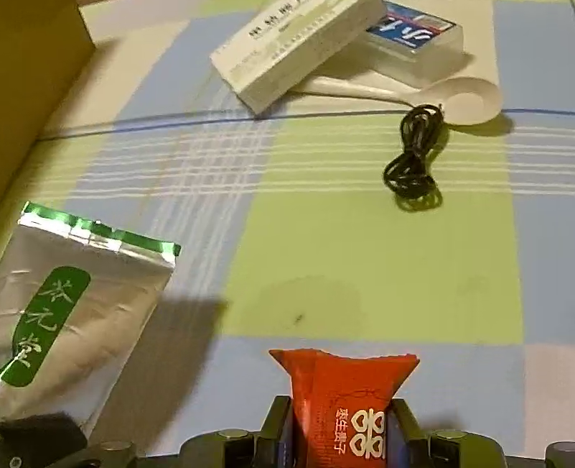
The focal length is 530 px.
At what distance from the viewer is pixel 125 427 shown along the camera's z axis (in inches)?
9.11

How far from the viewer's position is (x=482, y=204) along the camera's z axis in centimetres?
27.7

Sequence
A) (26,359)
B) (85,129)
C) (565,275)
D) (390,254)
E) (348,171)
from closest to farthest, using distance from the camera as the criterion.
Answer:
1. (26,359)
2. (565,275)
3. (390,254)
4. (348,171)
5. (85,129)

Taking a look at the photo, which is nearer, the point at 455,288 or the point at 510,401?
the point at 510,401

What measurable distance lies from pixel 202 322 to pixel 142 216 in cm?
9.8

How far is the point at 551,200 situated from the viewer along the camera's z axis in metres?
0.27

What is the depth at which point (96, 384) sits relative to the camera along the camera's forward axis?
200mm

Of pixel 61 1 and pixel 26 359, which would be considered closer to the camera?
pixel 26 359

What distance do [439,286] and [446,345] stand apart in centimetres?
3.3

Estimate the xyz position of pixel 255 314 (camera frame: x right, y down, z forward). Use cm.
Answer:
(-1.6, 3.9, 26.1)

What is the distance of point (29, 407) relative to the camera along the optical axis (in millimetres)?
178

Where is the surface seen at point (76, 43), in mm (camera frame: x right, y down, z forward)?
(-212, -192, 486)

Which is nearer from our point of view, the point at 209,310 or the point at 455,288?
the point at 455,288

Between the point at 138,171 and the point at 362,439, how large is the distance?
285mm

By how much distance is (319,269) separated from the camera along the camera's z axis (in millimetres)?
271

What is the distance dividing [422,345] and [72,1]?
46.3 cm

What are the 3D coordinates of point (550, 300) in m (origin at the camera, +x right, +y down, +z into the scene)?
(0.123, 0.030, 0.229)

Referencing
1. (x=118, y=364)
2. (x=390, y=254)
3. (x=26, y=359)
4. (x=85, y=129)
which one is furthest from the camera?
(x=85, y=129)

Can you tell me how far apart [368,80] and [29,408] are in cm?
30.5

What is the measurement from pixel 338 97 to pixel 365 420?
283mm

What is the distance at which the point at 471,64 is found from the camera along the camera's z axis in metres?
0.37

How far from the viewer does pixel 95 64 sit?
499 mm

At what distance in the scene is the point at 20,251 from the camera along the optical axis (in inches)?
8.50
